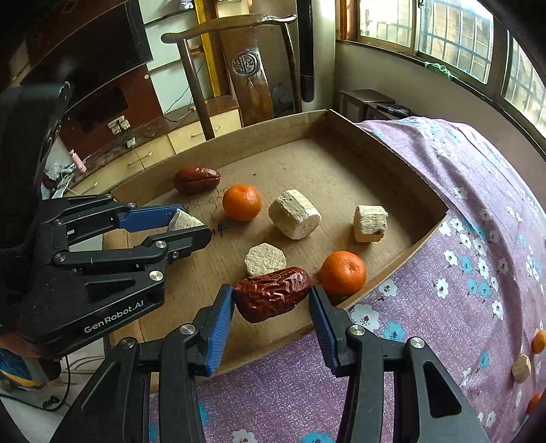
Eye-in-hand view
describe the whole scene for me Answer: Two black robot grippers are working over a shallow brown box on a table with a purple floral cloth. Wrinkled reddish-brown dates, small orange fruits and pale chunky pieces are in and around the box. Behind the table there's a wooden chair, some low cabinets and a row of windows.
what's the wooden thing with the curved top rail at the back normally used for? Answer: It's a chair, used for sitting on.
Give me the longest visible dimension of the wrinkled red date located at column 273, row 293. Answer: 4.3 centimetres
In this picture, how far from the camera is the wrinkled red date located at column 273, row 293? Answer: 10.6 centimetres
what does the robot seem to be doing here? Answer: It seems to be picking up food items and moving them into or out of a box.
1 centimetre of clearance, enough for the wrinkled red date located at column 273, row 293? Return a boolean. Answer: false
